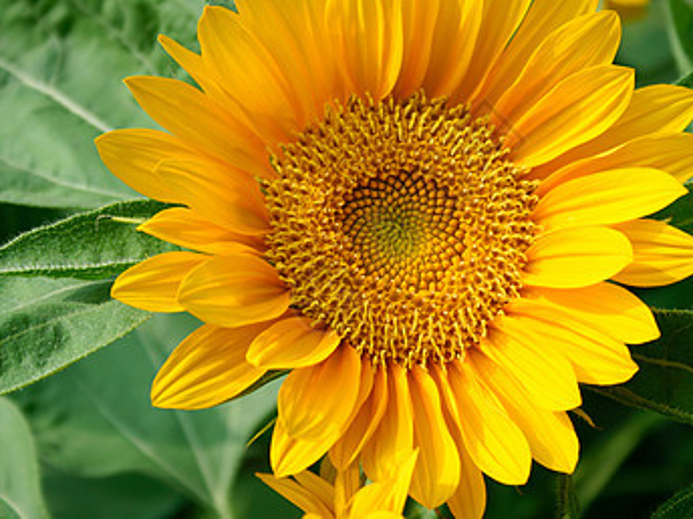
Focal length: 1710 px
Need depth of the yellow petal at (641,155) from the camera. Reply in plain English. 45.4 cm, roughly.
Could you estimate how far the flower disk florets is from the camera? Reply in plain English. The flower disk florets sits about 50.0 cm away.
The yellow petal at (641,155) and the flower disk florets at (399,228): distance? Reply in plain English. About 8.1 cm.
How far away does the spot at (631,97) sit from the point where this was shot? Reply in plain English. Approximately 45.4 cm.
